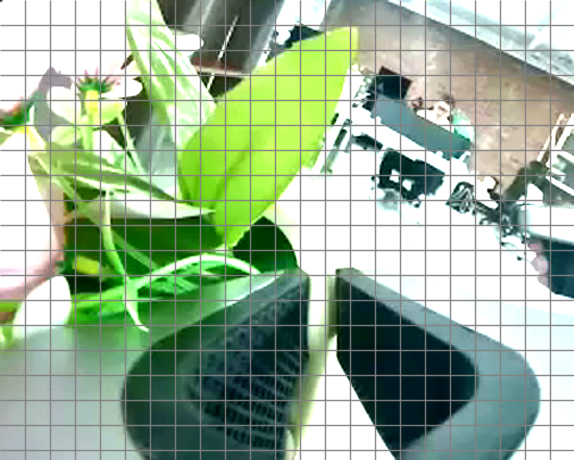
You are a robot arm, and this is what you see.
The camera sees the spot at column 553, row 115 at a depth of 363 cm.
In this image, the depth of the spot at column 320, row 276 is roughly 12 cm.
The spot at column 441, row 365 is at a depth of 7 cm.
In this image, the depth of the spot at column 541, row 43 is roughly 320 cm.
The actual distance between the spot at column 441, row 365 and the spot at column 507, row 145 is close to 532 cm.
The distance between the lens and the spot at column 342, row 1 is 427 cm.
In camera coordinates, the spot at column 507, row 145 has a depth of 410 cm.
